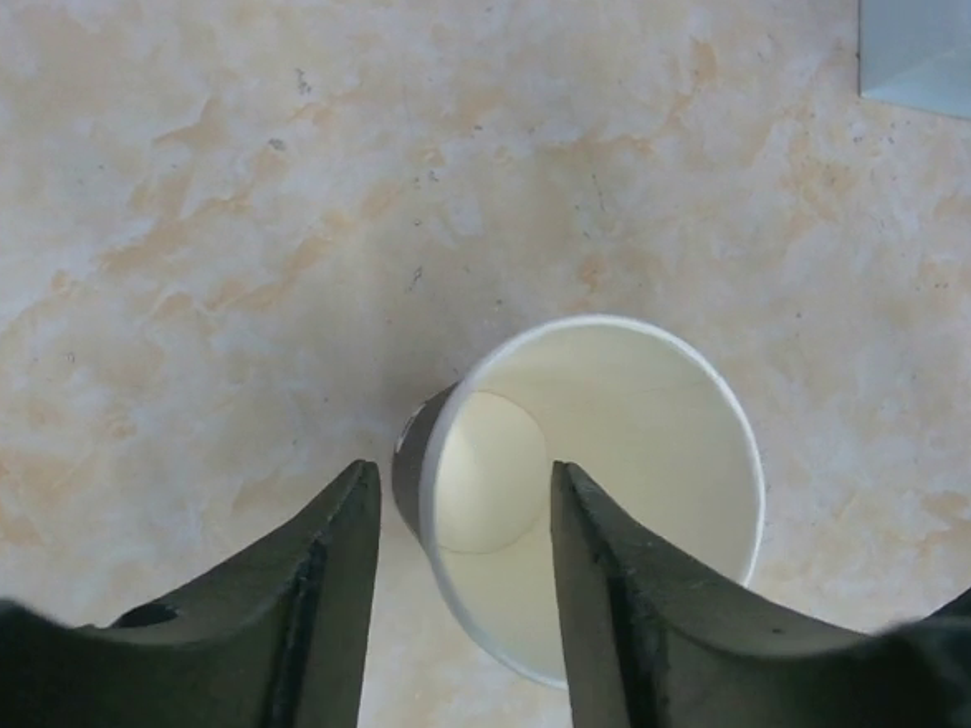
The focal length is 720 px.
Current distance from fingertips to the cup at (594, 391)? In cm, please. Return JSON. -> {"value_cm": 7.5}
